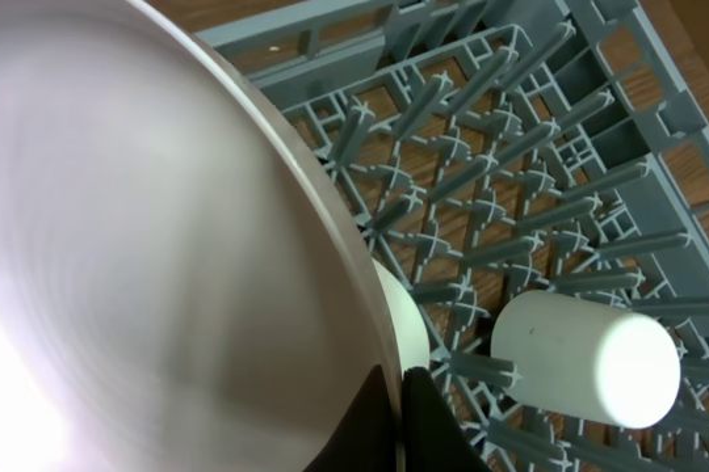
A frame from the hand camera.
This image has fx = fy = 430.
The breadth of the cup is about 0.063 m.
